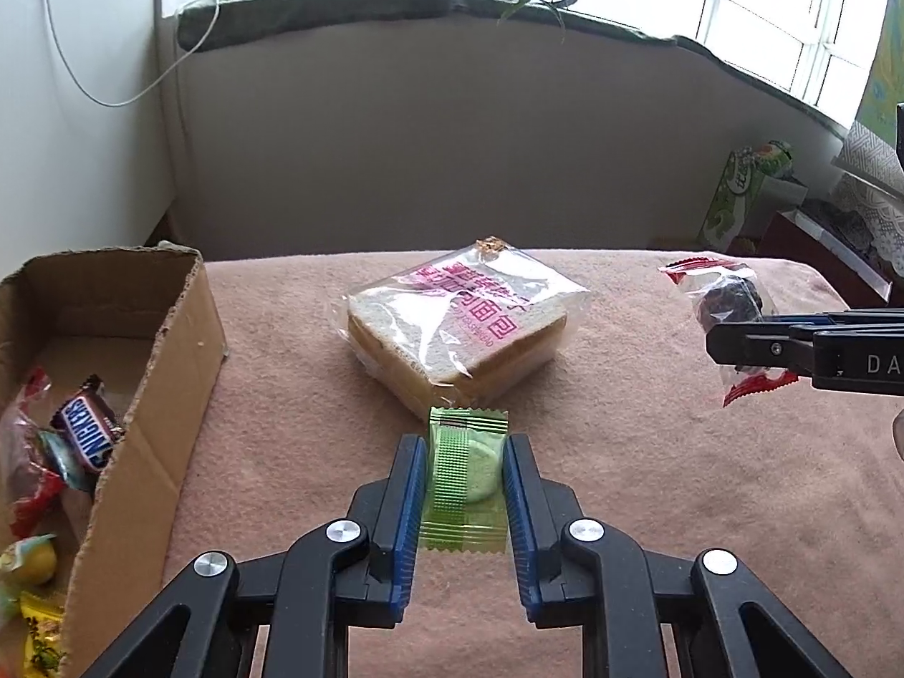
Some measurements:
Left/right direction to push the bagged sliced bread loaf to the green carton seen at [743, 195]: right.
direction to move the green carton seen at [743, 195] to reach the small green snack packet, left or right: left
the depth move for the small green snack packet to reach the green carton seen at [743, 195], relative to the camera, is farther
